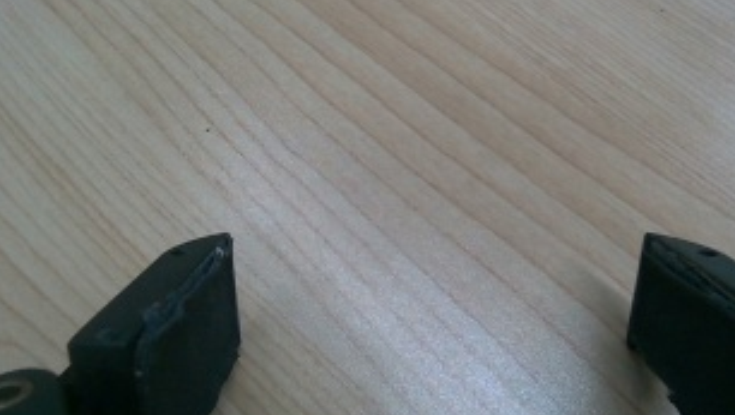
nearer to lens (the light wooden table located at (421, 101) / pixel (78, 363)): pixel (78, 363)
pixel (428, 214) depth value (centimetres): 11.7
camera depth of pixel (731, 154) (centimetres): 12.2
depth at pixel (447, 166) (centimetres): 12.3
